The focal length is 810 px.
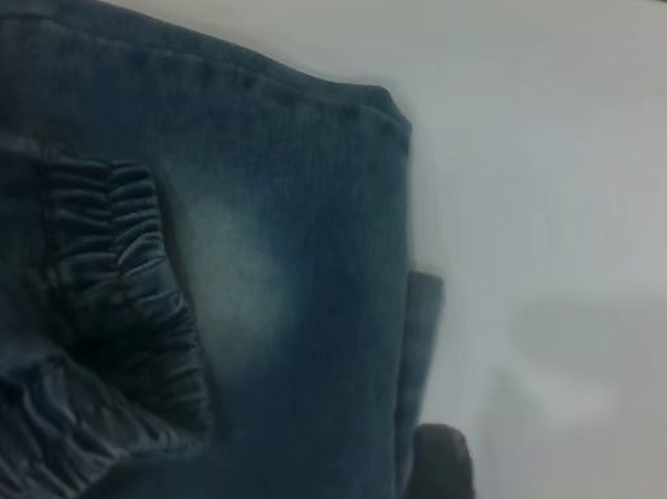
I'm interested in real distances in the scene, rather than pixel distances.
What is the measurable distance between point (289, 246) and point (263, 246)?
0.47 inches

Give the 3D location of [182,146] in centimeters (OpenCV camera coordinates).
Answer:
(-6.9, -4.8, 37.9)

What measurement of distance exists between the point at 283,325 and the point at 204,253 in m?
0.049

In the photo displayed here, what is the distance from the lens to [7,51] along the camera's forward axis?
39.3 centimetres

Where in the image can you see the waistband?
(119,296)

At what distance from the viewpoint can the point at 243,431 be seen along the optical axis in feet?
1.167

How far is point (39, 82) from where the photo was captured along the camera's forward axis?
391 mm

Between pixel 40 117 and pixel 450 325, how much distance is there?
0.215m

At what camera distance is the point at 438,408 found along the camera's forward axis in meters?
0.379

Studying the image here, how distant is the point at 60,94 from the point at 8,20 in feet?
0.145

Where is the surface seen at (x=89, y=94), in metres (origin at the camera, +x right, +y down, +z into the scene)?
(-0.114, -0.073, 0.388)

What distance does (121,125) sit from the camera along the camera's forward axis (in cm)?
38.3

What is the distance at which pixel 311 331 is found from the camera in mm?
361

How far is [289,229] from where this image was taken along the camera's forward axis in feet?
1.203

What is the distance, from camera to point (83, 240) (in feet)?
1.189
